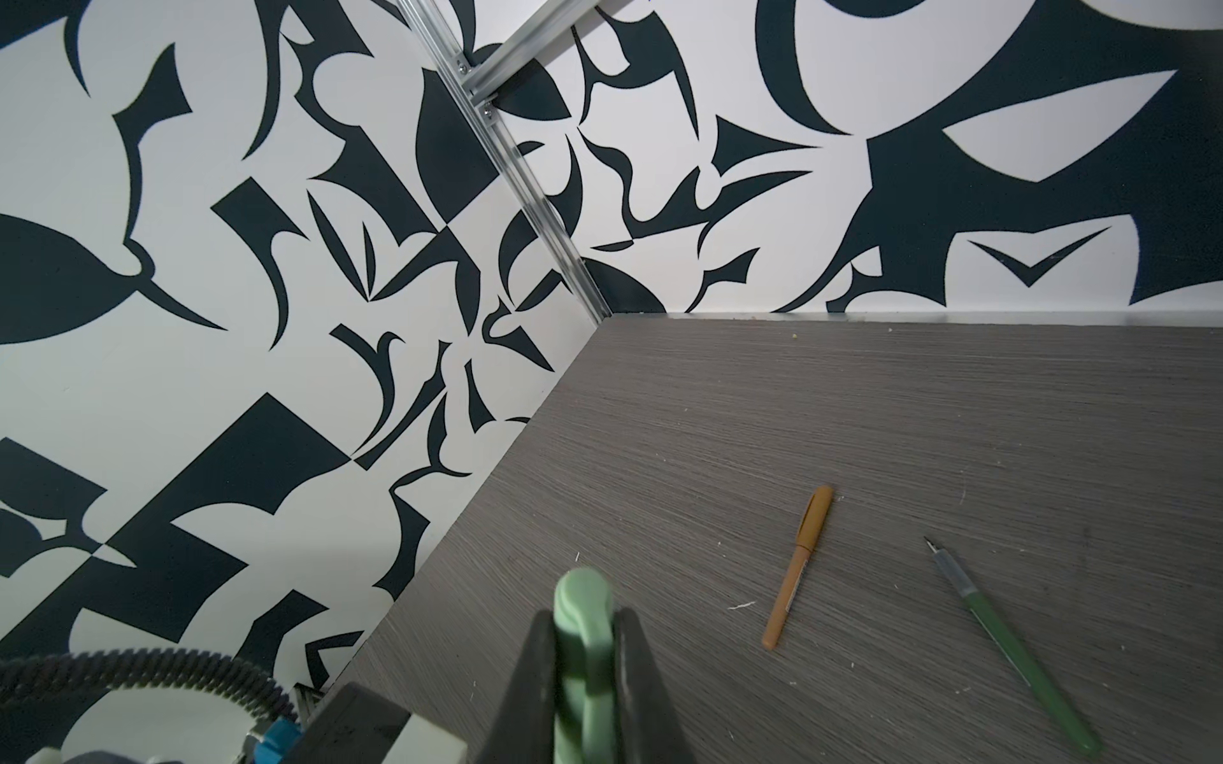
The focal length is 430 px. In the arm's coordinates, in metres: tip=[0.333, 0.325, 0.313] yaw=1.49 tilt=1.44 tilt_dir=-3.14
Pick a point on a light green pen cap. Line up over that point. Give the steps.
Light green pen cap: at (581, 593)
Spot straight below the gripper: (579, 630)
Offset right in the picture ≈ 0.008 m
Offset up in the picture ≈ 0.000 m
Picture right, in the arm's axes = (cos(yaw), sin(yaw)) = (cos(1.49), sin(1.49)) = (0.081, 0.997)
Picture up, in the arm's axes = (-sin(yaw), cos(yaw)) = (-0.997, 0.081)
Move = offset right × picture right + offset up × picture up = 0.008 × (0.081, 0.997) + 0.000 × (-0.997, 0.081) = (0.001, 0.008) m
Target = tip + move = (0.333, 0.325) + (0.001, 0.008) = (0.334, 0.333) m
Distance to move = √(0.001² + 0.008²) = 0.008 m
Lined up before moving (within 0.02 m)? 0.008 < 0.02, so yes
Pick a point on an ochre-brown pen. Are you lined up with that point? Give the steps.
Ochre-brown pen: at (797, 568)
Spot straight below the gripper: (579, 630)
Offset right in the picture ≈ 0.039 m
Offset up in the picture ≈ 0.155 m
Picture right, in the arm's axes = (cos(yaw), sin(yaw)) = (cos(1.49), sin(1.49)) = (0.081, 0.997)
Picture up, in the arm's axes = (-sin(yaw), cos(yaw)) = (-0.997, 0.081)
Move = offset right × picture right + offset up × picture up = 0.039 × (0.081, 0.997) + 0.155 × (-0.997, 0.081) = (-0.151, 0.051) m
Target = tip + move = (0.333, 0.325) + (-0.151, 0.051) = (0.182, 0.376) m
Distance to move = √((-0.151)² + 0.051²) = 0.159 m
Lined up (within 0.02 m)? 0.159 ≥ 0.02, so no
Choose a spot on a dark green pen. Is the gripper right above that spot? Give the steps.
Dark green pen: at (1004, 635)
Spot straight below the gripper: (579, 630)
Offset right in the picture ≈ 0.136 m
Offset up in the picture ≈ 0.082 m
Picture right, in the arm's axes = (cos(yaw), sin(yaw)) = (cos(1.49), sin(1.49)) = (0.081, 0.997)
Picture up, in the arm's axes = (-sin(yaw), cos(yaw)) = (-0.997, 0.081)
Move = offset right × picture right + offset up × picture up = 0.136 × (0.081, 0.997) + 0.082 × (-0.997, 0.081) = (-0.071, 0.142) m
Target = tip + move = (0.333, 0.325) + (-0.071, 0.142) = (0.262, 0.467) m
Distance to move = √((-0.071)² + 0.142²) = 0.159 m
Lined up (within 0.02 m)? 0.159 ≥ 0.02, so no
